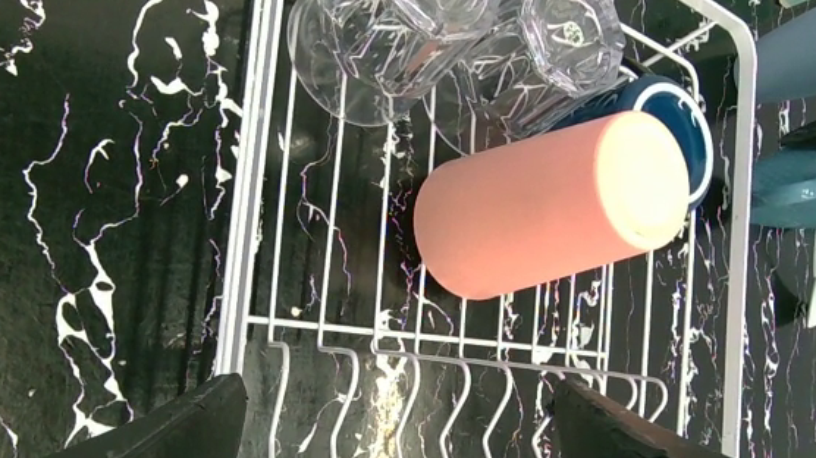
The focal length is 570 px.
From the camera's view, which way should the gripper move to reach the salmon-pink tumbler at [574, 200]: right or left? right
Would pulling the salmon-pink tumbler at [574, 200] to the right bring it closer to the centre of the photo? no
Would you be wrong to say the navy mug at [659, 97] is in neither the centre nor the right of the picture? yes
